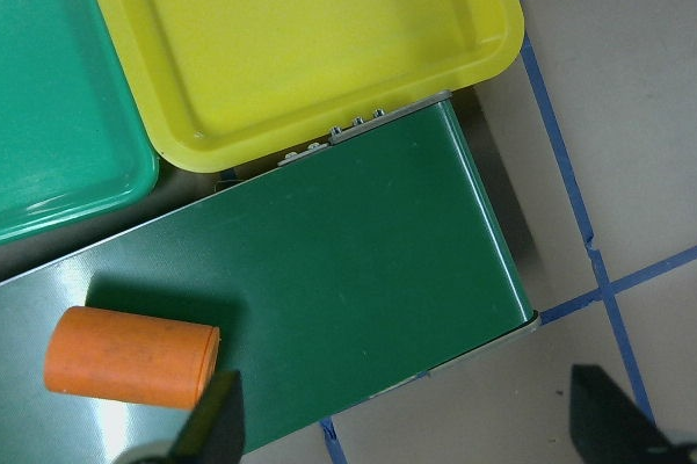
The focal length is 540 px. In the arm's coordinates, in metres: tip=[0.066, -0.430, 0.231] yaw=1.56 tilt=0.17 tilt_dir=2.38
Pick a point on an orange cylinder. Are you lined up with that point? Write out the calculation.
Orange cylinder: pixel (103, 354)
Spot straight below the gripper: (353, 284)
Gap right in the image ≈ -0.139 m
Gap up in the image ≈ -0.028 m
Image right, in the arm's axes = (cos(yaw), sin(yaw)) = (cos(1.56), sin(1.56)) = (0.011, 1.000)
Image up, in the arm's axes = (-sin(yaw), cos(yaw)) = (-1.000, 0.011)
Move = gap right × image right + gap up × image up = -0.139 × (0.011, 1.000) + (-0.028) × (-1.000, 0.011) = (0.026, -0.139) m
Target = tip + move = (0.066, -0.430) + (0.026, -0.139) = (0.092, -0.569) m
Distance to move = √(0.026² + (-0.139)²) = 0.141 m
Lined up (within 0.02 m)? 0.141 ≥ 0.02, so no
